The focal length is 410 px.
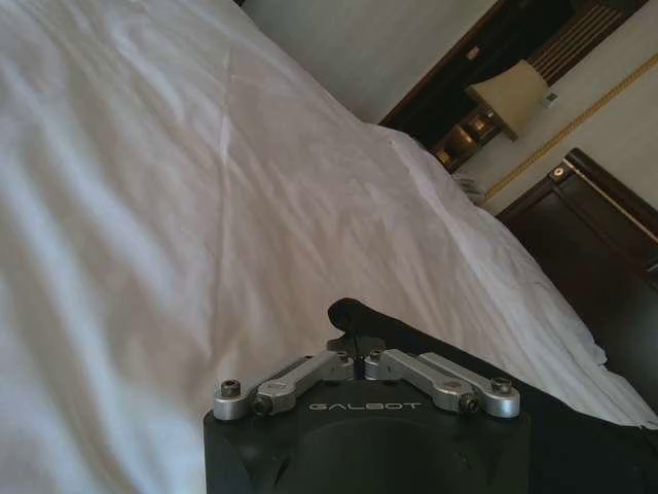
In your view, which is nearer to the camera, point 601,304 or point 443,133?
point 601,304

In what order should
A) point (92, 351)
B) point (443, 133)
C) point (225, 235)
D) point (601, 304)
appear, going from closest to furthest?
point (92, 351) → point (225, 235) → point (601, 304) → point (443, 133)

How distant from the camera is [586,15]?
8.003 feet

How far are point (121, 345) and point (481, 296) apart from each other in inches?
35.98

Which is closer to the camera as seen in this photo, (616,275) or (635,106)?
(616,275)

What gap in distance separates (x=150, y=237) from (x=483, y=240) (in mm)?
1078

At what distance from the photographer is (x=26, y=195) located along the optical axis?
29.5 cm

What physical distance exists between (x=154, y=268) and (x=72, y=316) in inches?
3.16

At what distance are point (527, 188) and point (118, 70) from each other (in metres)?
2.236

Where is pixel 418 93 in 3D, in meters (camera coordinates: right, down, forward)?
(0.760, -1.368, 3.466)

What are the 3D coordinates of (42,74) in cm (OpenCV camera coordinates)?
(-28.2, -17.4, 39.4)

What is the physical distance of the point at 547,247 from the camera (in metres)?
2.021

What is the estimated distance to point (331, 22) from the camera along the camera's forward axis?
305.0cm

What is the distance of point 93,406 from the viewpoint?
9.08 inches

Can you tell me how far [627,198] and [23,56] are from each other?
7.158ft

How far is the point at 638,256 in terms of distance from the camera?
5.615 ft

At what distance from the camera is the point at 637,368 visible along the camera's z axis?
1562 mm

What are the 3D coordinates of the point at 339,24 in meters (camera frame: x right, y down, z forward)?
(0.071, -1.742, 3.073)

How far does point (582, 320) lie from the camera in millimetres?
1771

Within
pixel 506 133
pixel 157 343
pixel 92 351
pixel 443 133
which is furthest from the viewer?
pixel 443 133

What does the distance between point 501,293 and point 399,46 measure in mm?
2847

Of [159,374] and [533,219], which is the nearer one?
[159,374]

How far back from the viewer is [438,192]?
1413 millimetres
